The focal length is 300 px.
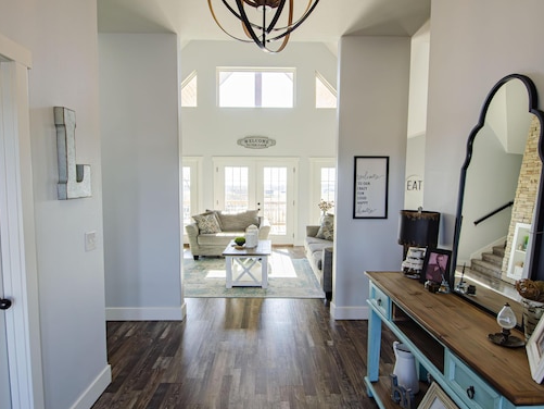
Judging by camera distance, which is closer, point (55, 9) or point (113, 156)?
point (55, 9)

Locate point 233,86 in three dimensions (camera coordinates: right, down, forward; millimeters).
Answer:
(-883, -2727, 6728)

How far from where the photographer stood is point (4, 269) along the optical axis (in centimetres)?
144

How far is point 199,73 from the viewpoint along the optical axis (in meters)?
6.55

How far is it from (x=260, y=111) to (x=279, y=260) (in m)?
3.41

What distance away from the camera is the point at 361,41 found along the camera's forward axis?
10.4 ft

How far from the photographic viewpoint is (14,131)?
1399mm

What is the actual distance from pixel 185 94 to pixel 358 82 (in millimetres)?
4715

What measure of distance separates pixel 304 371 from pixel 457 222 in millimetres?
1674

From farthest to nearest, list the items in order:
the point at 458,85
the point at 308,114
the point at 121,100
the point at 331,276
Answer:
the point at 308,114 → the point at 331,276 → the point at 121,100 → the point at 458,85

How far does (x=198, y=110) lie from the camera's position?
22.0ft

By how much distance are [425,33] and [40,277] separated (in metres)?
4.03

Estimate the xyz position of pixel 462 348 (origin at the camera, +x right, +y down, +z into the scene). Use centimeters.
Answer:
(74, 56, 118)

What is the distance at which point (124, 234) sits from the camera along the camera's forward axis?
3222mm

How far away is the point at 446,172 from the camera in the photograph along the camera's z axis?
199cm

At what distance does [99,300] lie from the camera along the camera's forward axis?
2.16 m

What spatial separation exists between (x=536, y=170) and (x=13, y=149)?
2.38 metres

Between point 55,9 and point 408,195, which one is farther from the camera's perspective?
point 408,195

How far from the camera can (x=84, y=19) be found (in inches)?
76.0

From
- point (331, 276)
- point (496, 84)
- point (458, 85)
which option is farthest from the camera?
point (331, 276)

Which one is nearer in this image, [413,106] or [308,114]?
[413,106]

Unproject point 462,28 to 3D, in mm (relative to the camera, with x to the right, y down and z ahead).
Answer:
(1176, -1089, 1815)

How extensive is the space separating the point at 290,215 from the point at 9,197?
590 cm
